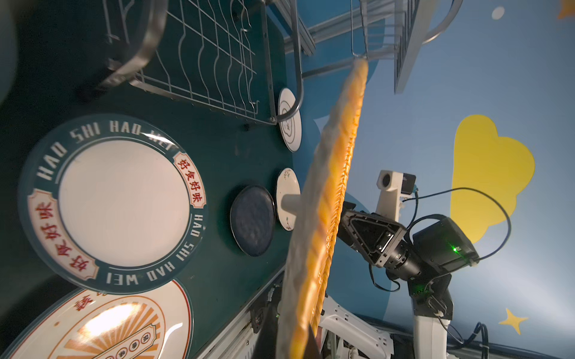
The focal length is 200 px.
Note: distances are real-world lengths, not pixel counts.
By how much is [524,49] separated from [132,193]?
36.50 inches

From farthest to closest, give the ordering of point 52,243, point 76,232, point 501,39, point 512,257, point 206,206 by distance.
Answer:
point 512,257 → point 501,39 → point 206,206 → point 76,232 → point 52,243

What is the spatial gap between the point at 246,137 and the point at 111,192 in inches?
12.17

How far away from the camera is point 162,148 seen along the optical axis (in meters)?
0.280

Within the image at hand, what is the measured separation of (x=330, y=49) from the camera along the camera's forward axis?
2.313ft

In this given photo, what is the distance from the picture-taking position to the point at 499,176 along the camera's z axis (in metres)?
0.579

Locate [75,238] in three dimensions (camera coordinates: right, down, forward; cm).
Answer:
(-20.2, 3.4, 19.5)

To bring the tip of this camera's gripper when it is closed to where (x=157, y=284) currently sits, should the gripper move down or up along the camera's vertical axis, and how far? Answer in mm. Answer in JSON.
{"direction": "down", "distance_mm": 46}

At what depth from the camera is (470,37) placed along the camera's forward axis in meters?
0.557

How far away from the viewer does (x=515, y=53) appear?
530 mm

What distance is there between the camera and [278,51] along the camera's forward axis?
651mm

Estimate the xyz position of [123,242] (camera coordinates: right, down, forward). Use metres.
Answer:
(-0.188, 0.046, 0.237)

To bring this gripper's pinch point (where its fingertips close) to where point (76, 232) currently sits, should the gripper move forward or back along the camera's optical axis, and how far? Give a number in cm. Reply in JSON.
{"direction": "forward", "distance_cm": 10.3}

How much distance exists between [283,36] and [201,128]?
0.540 metres

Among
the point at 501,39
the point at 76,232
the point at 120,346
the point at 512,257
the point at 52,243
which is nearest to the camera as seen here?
the point at 52,243

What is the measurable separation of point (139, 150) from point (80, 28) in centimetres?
12.4

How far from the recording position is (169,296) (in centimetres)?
28.8

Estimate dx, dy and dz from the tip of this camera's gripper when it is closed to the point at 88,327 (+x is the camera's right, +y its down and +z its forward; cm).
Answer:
(-20.6, 7.4, 11.8)

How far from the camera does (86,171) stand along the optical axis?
21.0 cm

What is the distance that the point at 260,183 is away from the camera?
542mm

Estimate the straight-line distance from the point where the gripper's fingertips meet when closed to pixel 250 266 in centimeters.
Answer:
42.3

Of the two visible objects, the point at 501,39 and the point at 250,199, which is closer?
the point at 250,199

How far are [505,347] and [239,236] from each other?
0.902m

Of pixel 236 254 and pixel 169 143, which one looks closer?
pixel 169 143

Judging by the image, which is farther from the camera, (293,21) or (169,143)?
(293,21)

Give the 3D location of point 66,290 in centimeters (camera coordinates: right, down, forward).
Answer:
(-21.9, 8.5, 20.3)

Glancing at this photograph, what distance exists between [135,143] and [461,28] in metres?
0.839
